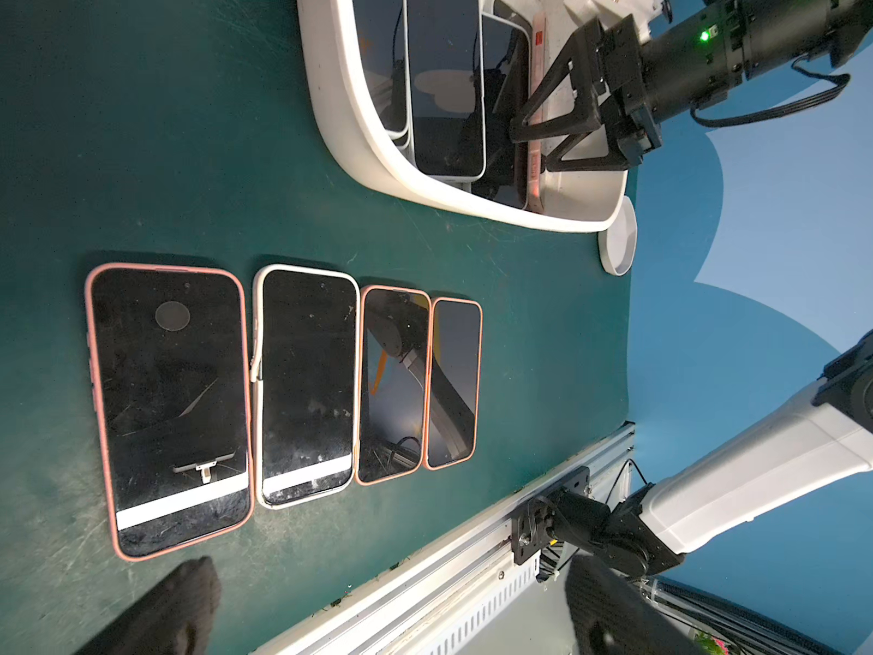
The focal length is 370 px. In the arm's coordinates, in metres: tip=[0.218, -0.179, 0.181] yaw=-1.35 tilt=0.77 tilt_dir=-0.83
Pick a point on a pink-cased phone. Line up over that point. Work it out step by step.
Pink-cased phone: at (107, 267)
Going straight down, the gripper lands at: (219, 413)
Error right in the picture ≈ -0.047 m
Error up in the picture ≈ 0.079 m
Picture right, in the arm's axes = (cos(yaw), sin(yaw)) = (cos(-1.35), sin(-1.35)) = (0.219, -0.976)
Picture up, in the arm's axes = (-sin(yaw), cos(yaw)) = (0.976, 0.219)
Move = error right * picture right + error up * picture up = -0.047 * (0.219, -0.976) + 0.079 * (0.976, 0.219) = (0.067, 0.063) m
Target = tip + move = (0.218, -0.179) + (0.067, 0.063) = (0.285, -0.116) m
Distance to move = sqrt(0.067^2 + 0.063^2) = 0.092 m
Lined up to begin with (within 0.02 m)? 0.092 >= 0.02, so no
